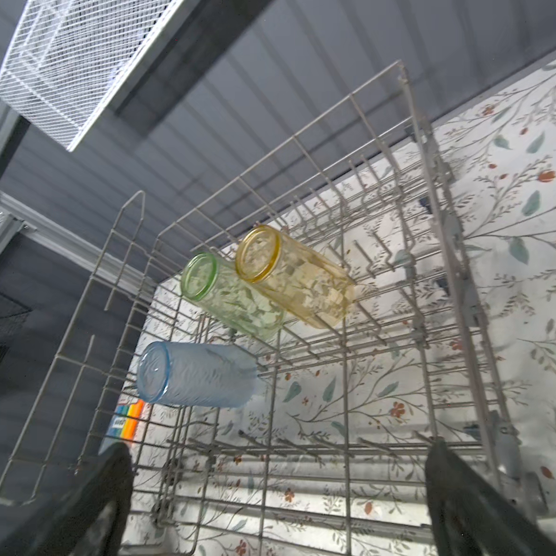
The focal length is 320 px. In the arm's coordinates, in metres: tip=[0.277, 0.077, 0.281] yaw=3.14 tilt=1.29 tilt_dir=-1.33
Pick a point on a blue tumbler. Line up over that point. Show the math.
Blue tumbler: pixel (186, 374)
Going straight down, the gripper lands at: (495, 534)
Offset right in the picture ≈ -0.237 m
Offset up in the picture ≈ 0.147 m
Picture right, in the arm's axes = (cos(yaw), sin(yaw)) = (cos(3.14), sin(3.14)) = (-1.000, 0.002)
Picture up, in the arm's axes = (-sin(yaw), cos(yaw)) = (-0.002, -1.000)
Move = offset right · picture right + offset up · picture up = -0.237 · (-1.000, 0.002) + 0.147 · (-0.002, -1.000) = (0.237, -0.147) m
Target = tip + move = (0.277, 0.077) + (0.237, -0.147) = (0.514, -0.070) m
Length of the move = √(0.237² + (-0.147)²) = 0.279 m
Already lined up (within 0.02 m)? 0.279 ≥ 0.02, so no
